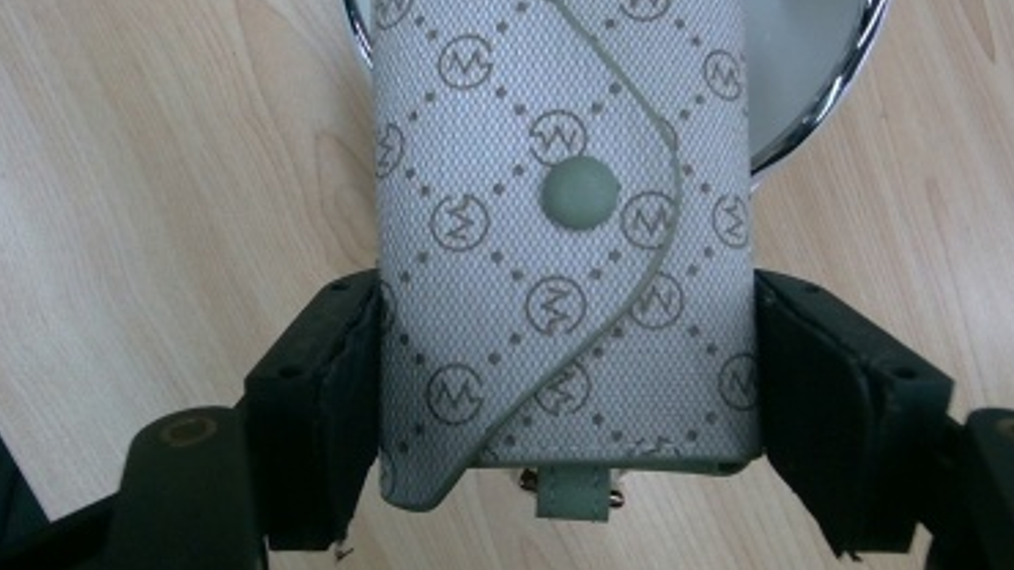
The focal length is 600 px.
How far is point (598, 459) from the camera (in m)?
0.084
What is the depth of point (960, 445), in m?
0.065
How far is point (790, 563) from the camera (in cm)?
24.3
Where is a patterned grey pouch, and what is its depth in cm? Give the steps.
Position in the image: (560, 217)
Edges: (383, 232), (750, 225)
Size in pixels = sqrt((750 - 383)^2 + (232 - 225)^2) = 367 px
Physical size ≈ 5.4 cm
Distance from the camera = focal length * physical size / size in pixels = 600 * 5.4 / 367 = 8.8 cm
